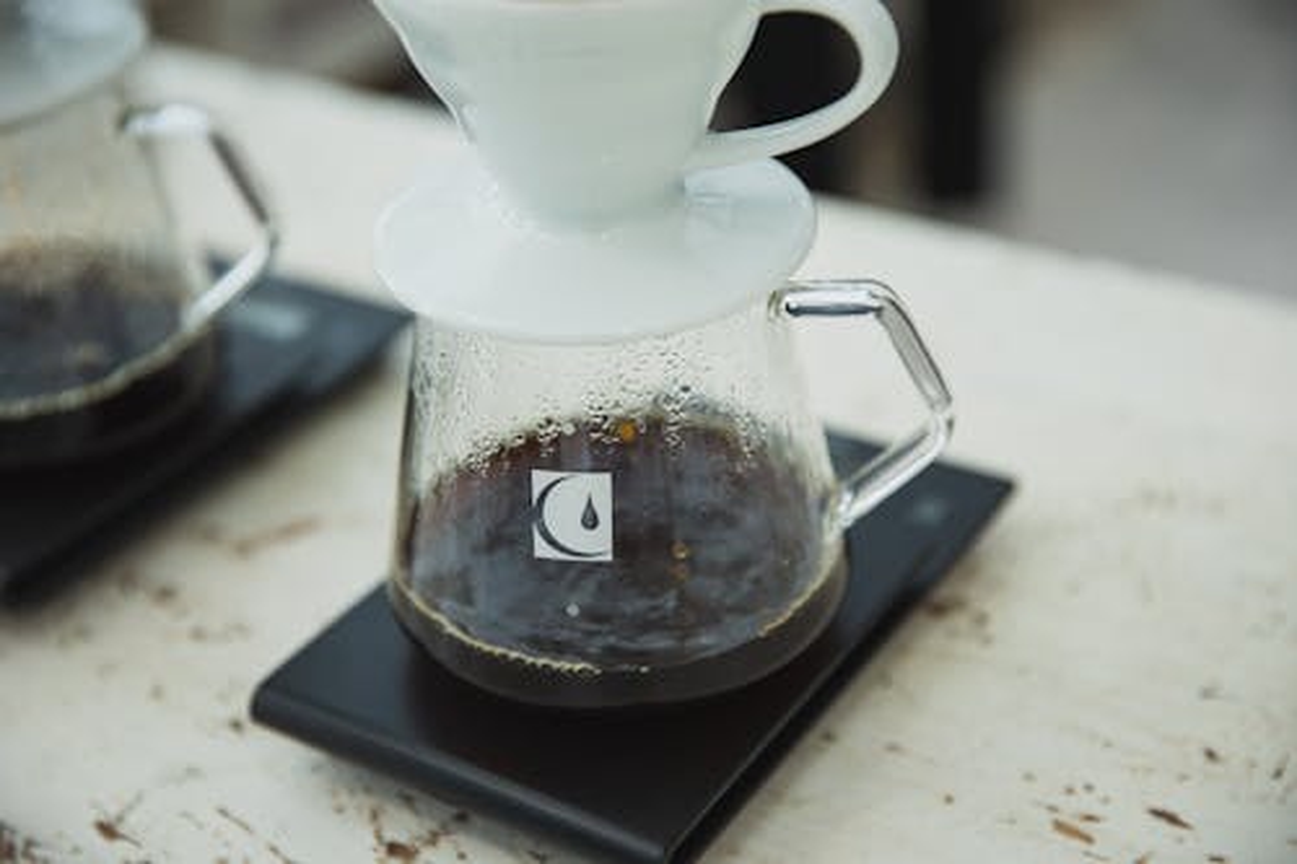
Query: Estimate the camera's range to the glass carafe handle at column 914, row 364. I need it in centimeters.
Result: 70.4 centimeters
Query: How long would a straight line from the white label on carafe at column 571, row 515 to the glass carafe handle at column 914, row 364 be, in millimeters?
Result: 101 millimeters
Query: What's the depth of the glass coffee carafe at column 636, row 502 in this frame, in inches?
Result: 26.9 inches
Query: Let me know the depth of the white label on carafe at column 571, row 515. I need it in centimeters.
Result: 67.7 centimeters
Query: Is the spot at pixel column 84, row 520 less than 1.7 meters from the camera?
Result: yes
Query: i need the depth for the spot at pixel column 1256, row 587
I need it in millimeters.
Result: 778 millimeters
